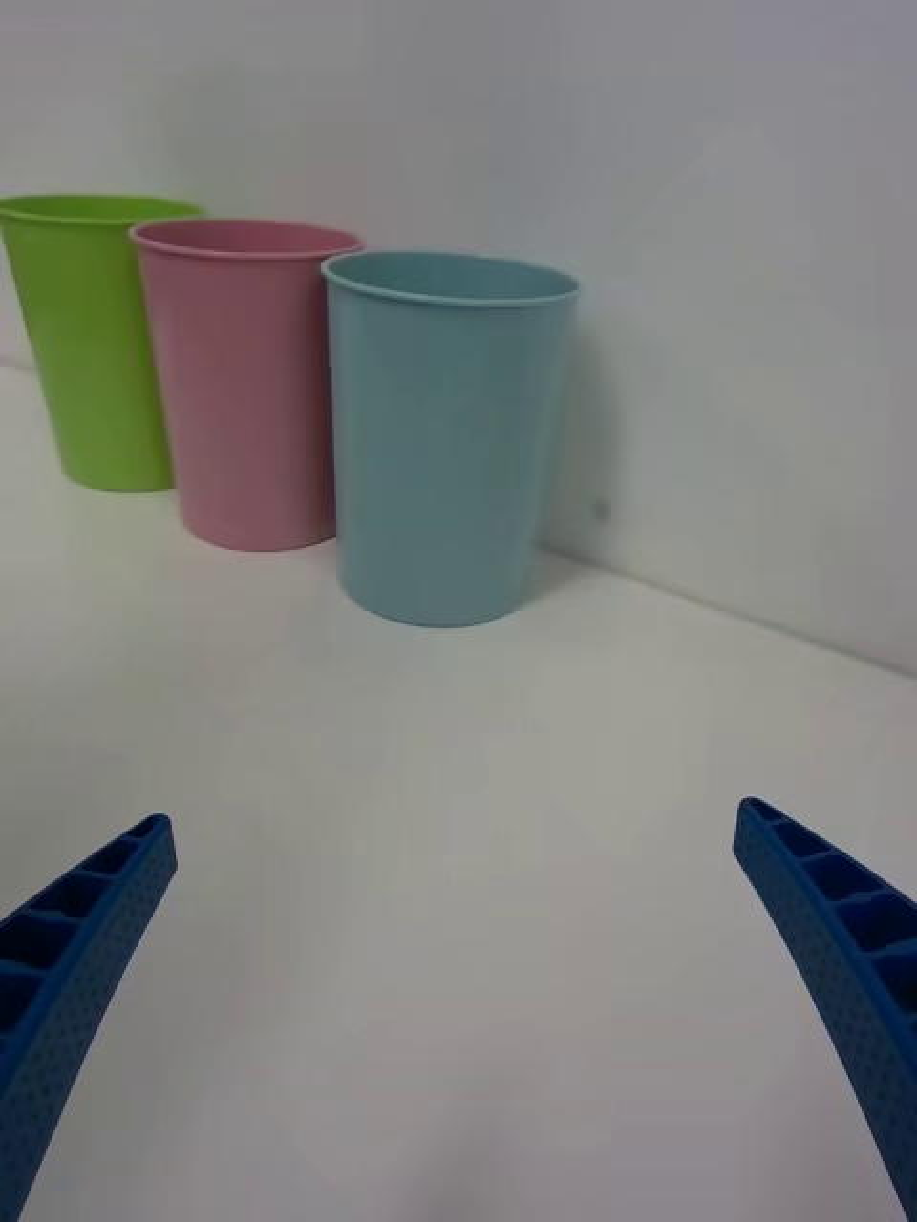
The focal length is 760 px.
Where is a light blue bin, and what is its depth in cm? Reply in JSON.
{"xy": [447, 405], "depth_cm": 44.9}
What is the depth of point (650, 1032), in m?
0.307
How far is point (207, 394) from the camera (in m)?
0.541
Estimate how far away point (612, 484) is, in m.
0.591
